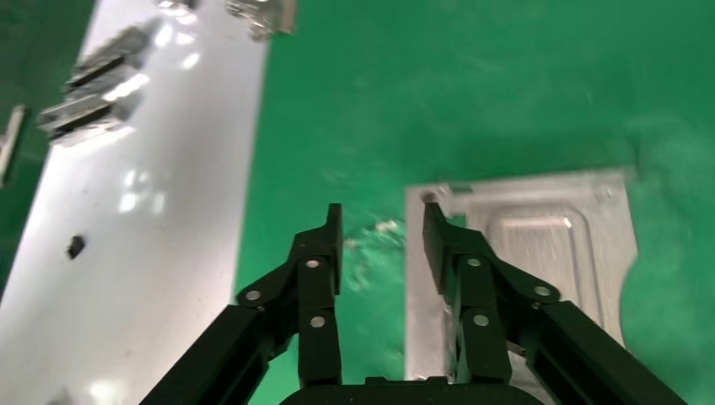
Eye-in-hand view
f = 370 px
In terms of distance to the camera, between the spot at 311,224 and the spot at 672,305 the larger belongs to the spot at 311,224.
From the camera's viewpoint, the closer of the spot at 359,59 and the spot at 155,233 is the spot at 359,59.
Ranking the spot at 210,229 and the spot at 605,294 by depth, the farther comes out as the spot at 210,229.
